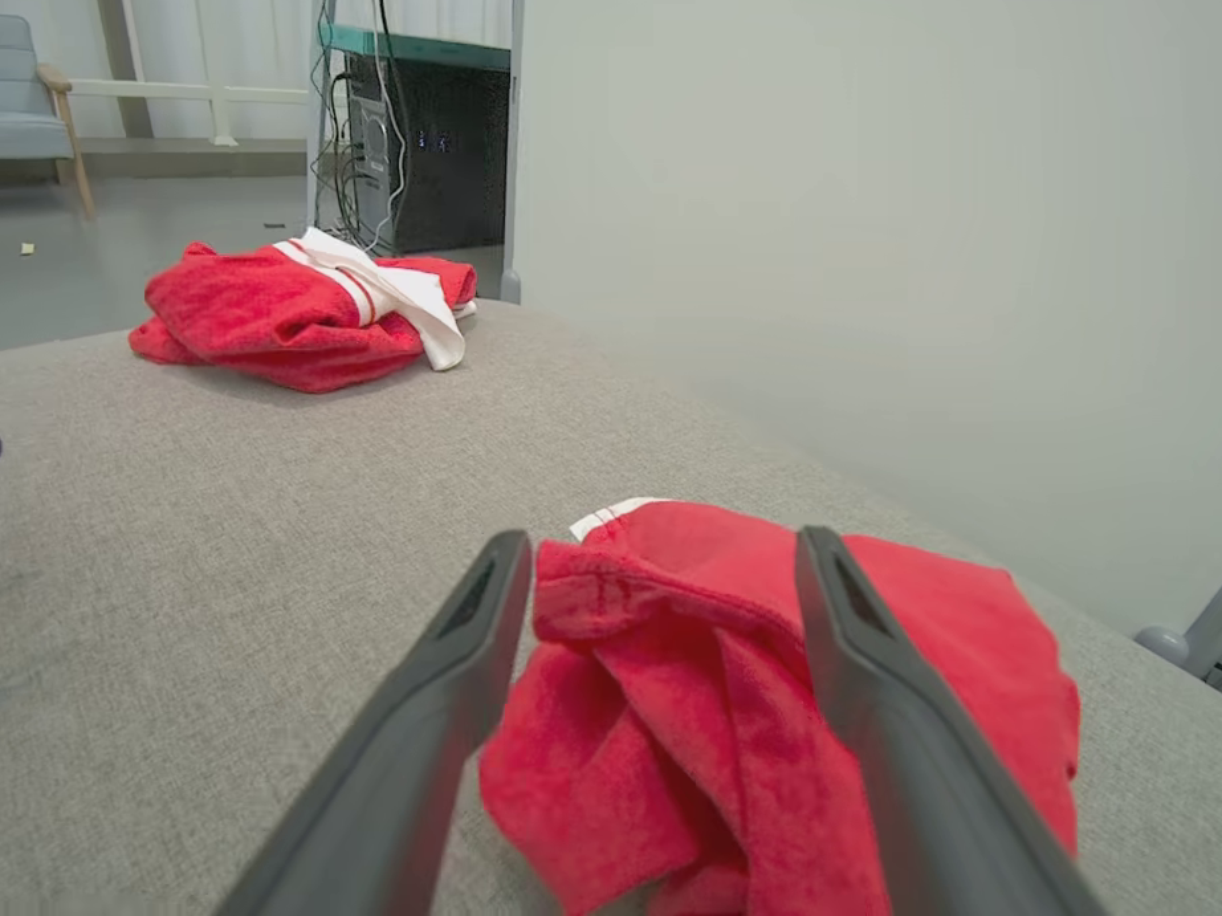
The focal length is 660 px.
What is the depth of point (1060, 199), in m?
0.48
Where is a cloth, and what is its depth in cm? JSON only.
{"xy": [302, 314], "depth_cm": 33.7}
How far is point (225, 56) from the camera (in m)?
2.03
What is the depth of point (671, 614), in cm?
14.2
